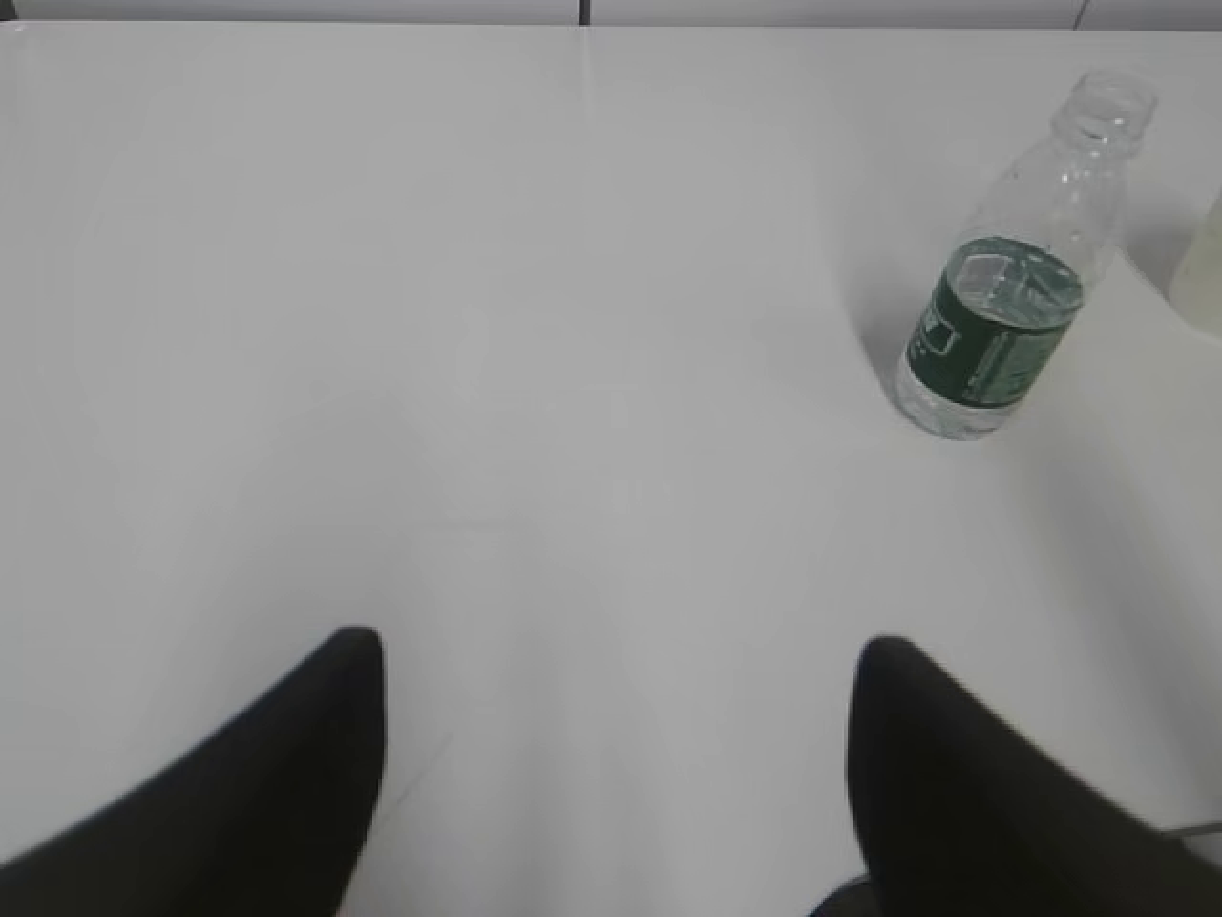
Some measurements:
> Judging by the image, how wide do you think the bottle at x=1033, y=253 is (centimetres)? Roughly is fine.
5 cm
> Along whichever side is longest, how long is the bottle at x=1033, y=253 (centimetres)? Roughly is fine.
17 cm
> The bottle at x=1033, y=253 — depth (centimetres)? Roughly is fine.
38 cm
